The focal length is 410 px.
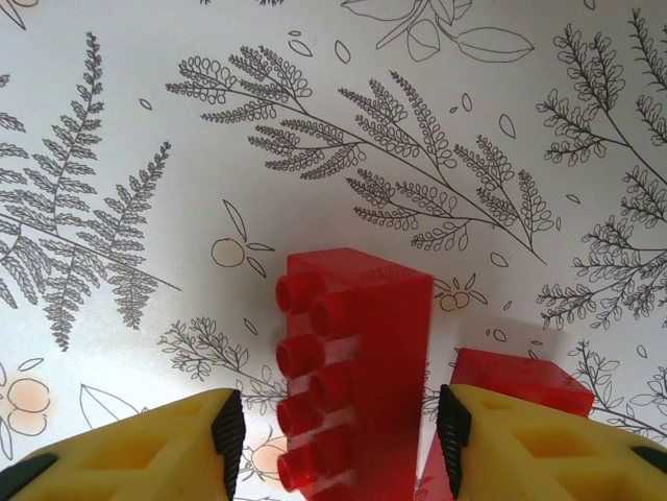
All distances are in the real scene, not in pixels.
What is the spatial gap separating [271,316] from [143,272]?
0.116ft

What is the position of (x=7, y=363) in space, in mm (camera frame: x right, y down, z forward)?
(-87, 30, 106)

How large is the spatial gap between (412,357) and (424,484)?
70 mm

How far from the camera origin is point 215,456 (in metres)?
0.075

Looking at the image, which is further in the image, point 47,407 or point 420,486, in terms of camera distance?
point 420,486

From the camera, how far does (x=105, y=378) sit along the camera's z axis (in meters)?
0.110

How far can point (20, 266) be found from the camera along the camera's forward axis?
101mm

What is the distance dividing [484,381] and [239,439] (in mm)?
65

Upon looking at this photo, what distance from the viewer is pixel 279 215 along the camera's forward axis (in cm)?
10.6

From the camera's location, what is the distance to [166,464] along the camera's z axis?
0.060 metres

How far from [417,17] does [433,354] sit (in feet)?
0.299

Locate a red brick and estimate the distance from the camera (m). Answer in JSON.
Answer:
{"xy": [354, 365], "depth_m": 0.082}

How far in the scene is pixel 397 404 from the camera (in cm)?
8.8

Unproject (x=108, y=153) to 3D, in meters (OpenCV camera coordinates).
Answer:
(-0.055, -0.023, 0.098)

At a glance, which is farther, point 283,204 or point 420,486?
point 420,486

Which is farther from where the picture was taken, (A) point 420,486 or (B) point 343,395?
(A) point 420,486

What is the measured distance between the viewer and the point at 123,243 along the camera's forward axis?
10.3cm

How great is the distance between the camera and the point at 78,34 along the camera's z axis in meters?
0.092

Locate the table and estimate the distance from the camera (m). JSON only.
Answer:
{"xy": [157, 157], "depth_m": 0.100}
